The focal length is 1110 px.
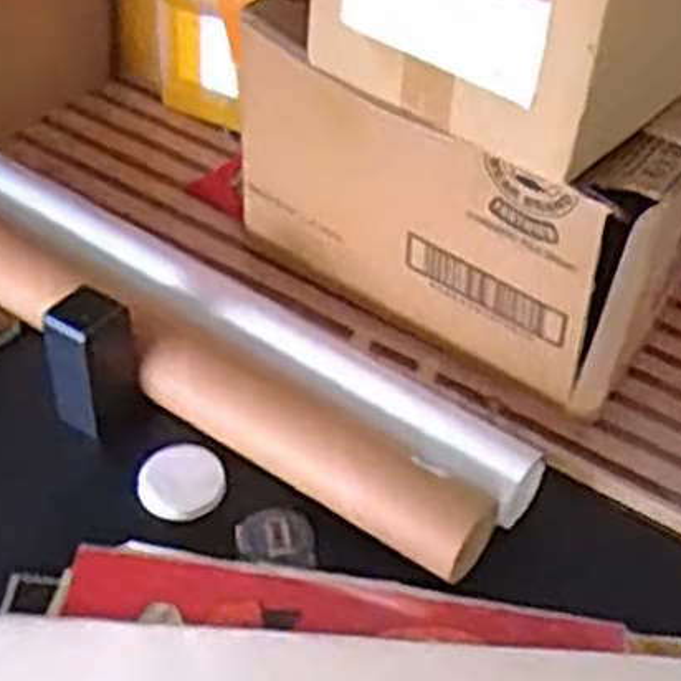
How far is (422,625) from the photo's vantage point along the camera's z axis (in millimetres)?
831

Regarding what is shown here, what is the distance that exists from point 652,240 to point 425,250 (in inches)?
7.71

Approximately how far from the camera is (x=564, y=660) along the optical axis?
2.685ft

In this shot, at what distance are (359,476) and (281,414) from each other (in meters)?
0.095

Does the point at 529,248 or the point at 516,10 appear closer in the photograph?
the point at 516,10

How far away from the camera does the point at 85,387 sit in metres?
0.981

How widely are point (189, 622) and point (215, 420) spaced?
197 millimetres

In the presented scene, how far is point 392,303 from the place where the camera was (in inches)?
41.14

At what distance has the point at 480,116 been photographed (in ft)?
2.729

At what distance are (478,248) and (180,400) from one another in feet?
0.951

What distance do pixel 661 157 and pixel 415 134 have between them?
0.197 m

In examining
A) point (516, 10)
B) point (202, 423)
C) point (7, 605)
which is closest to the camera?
point (516, 10)

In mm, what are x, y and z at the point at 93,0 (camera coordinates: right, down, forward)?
(-275, -380, 1257)

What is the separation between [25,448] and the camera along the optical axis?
3.146 feet

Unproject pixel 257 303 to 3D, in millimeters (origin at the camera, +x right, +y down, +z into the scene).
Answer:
(-79, -36, 1068)

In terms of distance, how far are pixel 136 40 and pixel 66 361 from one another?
1.586ft

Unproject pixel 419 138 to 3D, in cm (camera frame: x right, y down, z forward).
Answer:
(6.4, -16.2, 88.8)

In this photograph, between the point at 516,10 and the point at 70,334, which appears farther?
the point at 70,334

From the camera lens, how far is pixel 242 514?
2.959 feet

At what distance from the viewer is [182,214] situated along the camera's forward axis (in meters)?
1.190

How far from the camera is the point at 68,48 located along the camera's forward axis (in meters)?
1.245

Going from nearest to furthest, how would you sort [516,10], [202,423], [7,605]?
[516,10] → [7,605] → [202,423]

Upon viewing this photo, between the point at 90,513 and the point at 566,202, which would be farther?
the point at 90,513
